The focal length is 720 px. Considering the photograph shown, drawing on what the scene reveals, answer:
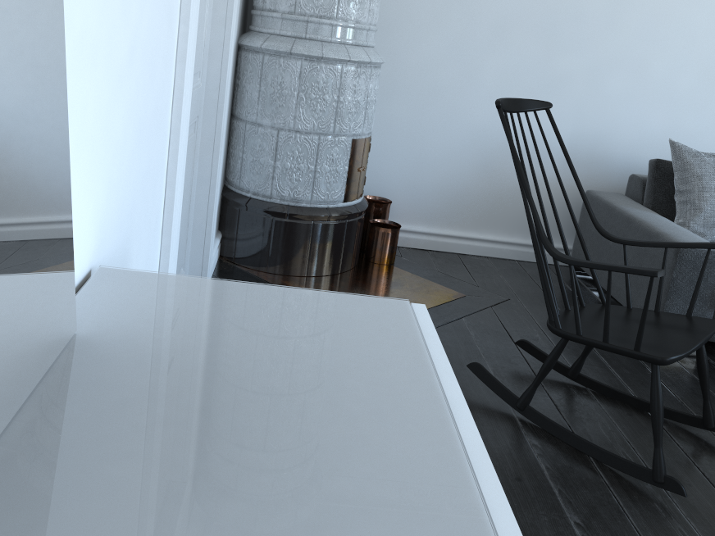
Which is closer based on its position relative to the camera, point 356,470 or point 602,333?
point 602,333

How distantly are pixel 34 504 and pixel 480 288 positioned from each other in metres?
7.32

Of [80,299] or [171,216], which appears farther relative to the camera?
[80,299]

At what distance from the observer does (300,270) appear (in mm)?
3401

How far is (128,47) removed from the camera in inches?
47.9

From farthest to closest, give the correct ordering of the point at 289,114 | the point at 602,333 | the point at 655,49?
the point at 655,49, the point at 289,114, the point at 602,333

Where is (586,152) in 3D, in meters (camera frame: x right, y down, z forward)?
(1.28, -0.65, 4.03)

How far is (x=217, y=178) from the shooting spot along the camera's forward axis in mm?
2856

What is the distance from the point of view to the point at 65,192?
0.86 meters

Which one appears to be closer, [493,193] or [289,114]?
[289,114]

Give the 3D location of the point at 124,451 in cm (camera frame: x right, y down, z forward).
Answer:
(-295, 231, 932)

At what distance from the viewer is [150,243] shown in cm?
170

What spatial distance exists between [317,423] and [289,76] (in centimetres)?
720

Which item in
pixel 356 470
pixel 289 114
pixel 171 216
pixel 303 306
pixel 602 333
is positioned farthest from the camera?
pixel 303 306

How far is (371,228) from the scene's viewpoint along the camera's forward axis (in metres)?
3.73

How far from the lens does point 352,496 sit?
9340 millimetres

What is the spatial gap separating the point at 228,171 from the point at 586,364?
5.99 ft

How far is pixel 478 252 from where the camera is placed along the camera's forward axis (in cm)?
416

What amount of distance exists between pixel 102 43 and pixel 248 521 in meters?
8.90

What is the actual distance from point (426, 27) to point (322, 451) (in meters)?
6.92

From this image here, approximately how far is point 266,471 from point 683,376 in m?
7.28

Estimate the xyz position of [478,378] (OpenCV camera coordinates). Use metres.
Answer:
(0.44, 0.40, 2.69)

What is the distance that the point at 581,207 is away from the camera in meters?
3.99
